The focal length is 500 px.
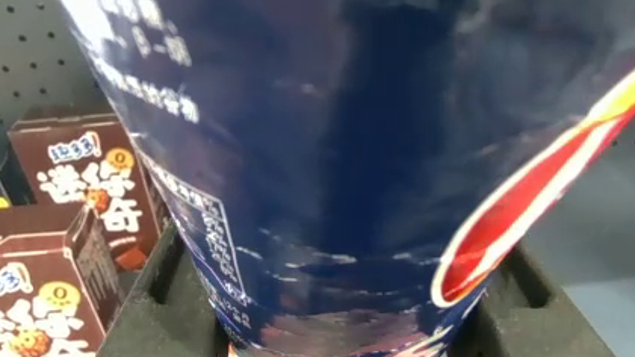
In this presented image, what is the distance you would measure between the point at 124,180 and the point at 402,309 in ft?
1.14

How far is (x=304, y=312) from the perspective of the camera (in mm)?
65

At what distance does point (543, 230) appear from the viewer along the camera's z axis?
46.2 cm

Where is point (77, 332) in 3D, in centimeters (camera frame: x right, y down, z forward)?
(-13.4, 8.6, 27.1)

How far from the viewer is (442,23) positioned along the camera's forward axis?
0.03 metres

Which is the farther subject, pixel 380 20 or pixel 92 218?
pixel 92 218

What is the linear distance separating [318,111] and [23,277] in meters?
0.26

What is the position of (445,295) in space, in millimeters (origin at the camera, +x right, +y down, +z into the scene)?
(16, 15, 65)

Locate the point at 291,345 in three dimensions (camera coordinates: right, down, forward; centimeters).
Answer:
(-0.4, 2.5, 7.5)

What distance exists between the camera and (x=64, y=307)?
0.26 metres

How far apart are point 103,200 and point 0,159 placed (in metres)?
0.10

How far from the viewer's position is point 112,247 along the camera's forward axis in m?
0.41

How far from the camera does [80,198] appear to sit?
14.73 inches

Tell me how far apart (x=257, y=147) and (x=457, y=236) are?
0.076 ft

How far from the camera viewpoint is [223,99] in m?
0.04

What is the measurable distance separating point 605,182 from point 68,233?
0.50m

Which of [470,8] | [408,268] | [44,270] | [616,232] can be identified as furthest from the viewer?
[616,232]

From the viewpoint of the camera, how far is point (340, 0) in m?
0.03

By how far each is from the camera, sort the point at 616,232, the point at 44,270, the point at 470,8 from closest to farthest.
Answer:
the point at 470,8
the point at 44,270
the point at 616,232

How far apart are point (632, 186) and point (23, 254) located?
0.54 metres

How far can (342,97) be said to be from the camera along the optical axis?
1.45 inches

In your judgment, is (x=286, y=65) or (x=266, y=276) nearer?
(x=286, y=65)

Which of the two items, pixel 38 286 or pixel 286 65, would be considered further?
pixel 38 286
